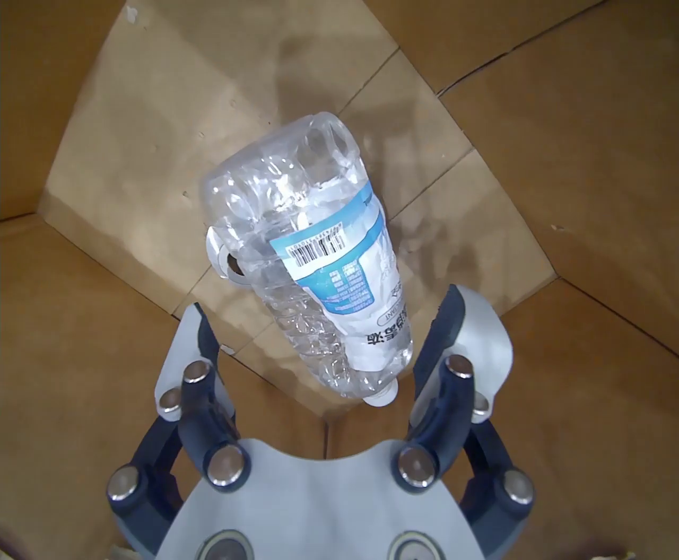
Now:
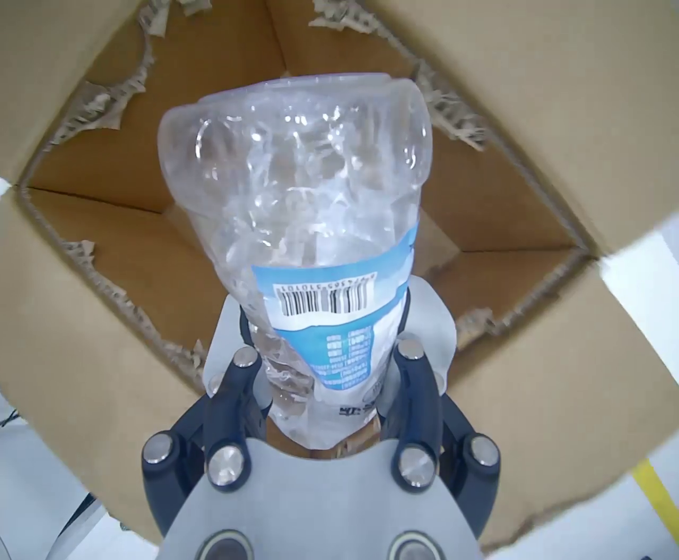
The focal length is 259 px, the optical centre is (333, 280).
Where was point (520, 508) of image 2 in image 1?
out of view
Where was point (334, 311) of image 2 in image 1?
moved
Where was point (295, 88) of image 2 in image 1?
moved
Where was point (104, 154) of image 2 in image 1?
out of view
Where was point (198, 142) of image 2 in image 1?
moved
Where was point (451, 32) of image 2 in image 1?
out of view
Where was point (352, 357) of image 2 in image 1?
moved
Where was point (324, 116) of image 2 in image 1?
moved
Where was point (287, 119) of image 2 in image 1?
moved
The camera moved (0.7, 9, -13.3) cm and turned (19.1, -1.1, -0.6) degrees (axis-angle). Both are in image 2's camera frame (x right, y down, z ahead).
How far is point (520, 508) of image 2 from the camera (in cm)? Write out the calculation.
Same point in image 1: out of view, so can't triangulate
Depth ≈ 15.9 cm
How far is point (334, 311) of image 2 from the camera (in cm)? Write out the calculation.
Same point in image 1: it moved, so can't triangulate
Depth ≈ 7.5 cm
